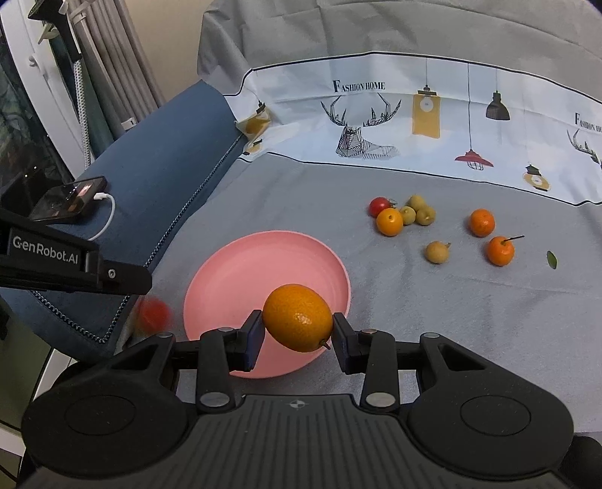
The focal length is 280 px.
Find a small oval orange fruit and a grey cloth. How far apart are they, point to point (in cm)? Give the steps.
Small oval orange fruit: pixel (389, 221), depth ≈ 36.1 cm
Grey cloth: pixel (531, 318), depth ≈ 24.3 cm
Gap in the image plane ≈ 19.7 cm
Depth gap = 36.1 - 24.3 = 11.8 cm
Straight-line distance = √(gap in the image plane² + depth gap²) = √(19.7² + 11.8²) = 23.0 cm
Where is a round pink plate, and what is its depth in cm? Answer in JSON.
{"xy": [233, 284], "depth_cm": 35.3}
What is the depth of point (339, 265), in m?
0.324
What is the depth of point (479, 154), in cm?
44.8
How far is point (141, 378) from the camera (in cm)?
6.1
